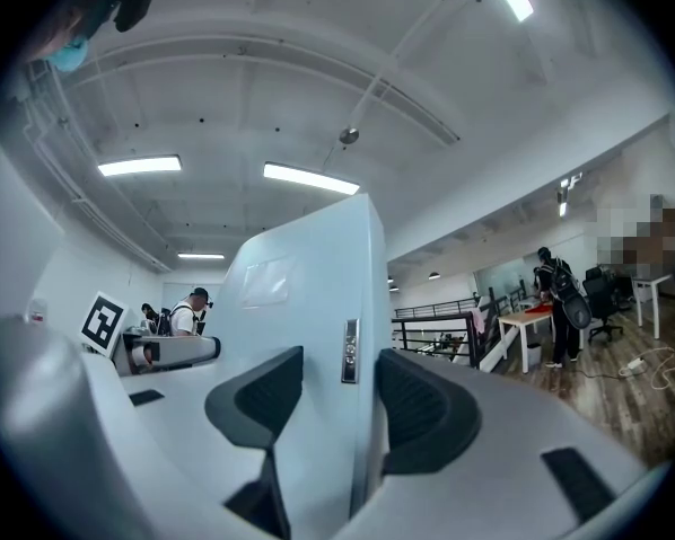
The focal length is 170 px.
Q1. the depth at the surface at [445, 177] in metres? Digits only.
A1. 2.2

Q2. the depth at the surface at [424, 148] in metres? Digits only.
A2. 2.3

Q3. the depth at the surface at [193, 229] in metres? Digits only.
A3. 4.0

Q4. the depth at the surface at [210, 275] in metres? Digits only.
A4. 4.7

Q5. the depth at the surface at [200, 186] in metres? Digits only.
A5. 2.7

Q6. the depth at the surface at [411, 158] in metres? Digits only.
A6. 2.5

Q7. Where along the depth axis is the surface at [401, 174], counting from the camera in metres? Digits only.
A7. 2.9

